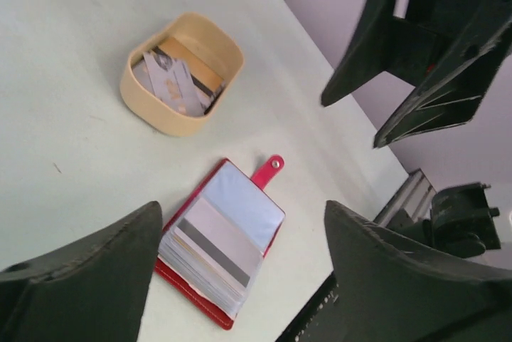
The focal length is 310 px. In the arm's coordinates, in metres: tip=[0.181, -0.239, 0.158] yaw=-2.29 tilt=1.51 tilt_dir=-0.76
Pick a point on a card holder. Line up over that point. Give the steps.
Card holder: at (228, 204)
Spot straight below the gripper: (140, 282)
Gap right in the image ≈ 0.073 m
Gap up in the image ≈ 0.091 m
Image right, in the arm's axes = (cos(yaw), sin(yaw)) = (cos(-2.29), sin(-2.29)) = (-0.659, -0.752)
Image up, in the arm's axes = (-sin(yaw), cos(yaw)) = (0.752, -0.659)
Move = gap right * image right + gap up * image up = 0.073 * (-0.659, -0.752) + 0.091 * (0.752, -0.659) = (0.020, -0.115) m
New position = tip + move = (0.181, -0.239) + (0.020, -0.115) = (0.201, -0.354) m
Distance to move = sqrt(0.020^2 + (-0.115)^2) = 0.117 m
Already lined up (within 0.02 m)? 0.117 >= 0.02, so no
